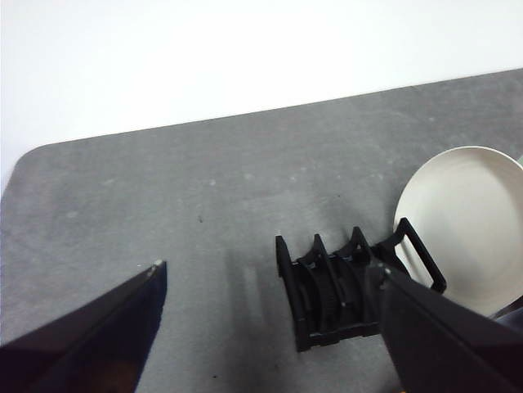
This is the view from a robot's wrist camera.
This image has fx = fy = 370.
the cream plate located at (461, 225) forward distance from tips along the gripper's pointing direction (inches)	12.2
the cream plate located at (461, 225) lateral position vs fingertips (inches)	9.6 to the right
